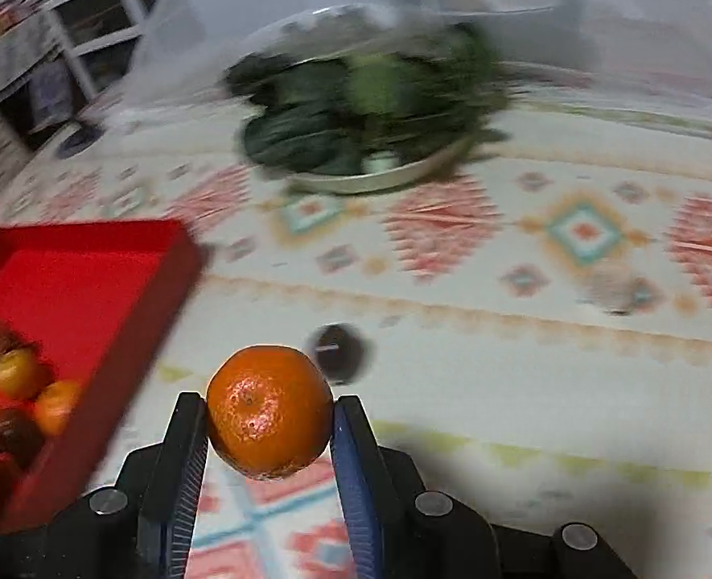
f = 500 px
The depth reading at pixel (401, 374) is 9.5 inches.
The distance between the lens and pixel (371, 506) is 3.2 inches.
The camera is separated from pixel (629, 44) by 12.7 inches.
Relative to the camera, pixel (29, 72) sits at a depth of 48.6 inches.
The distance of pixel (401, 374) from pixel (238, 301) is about 4.5 inches.
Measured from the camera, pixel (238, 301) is 11.6 inches away.
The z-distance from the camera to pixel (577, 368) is 8.8 inches.
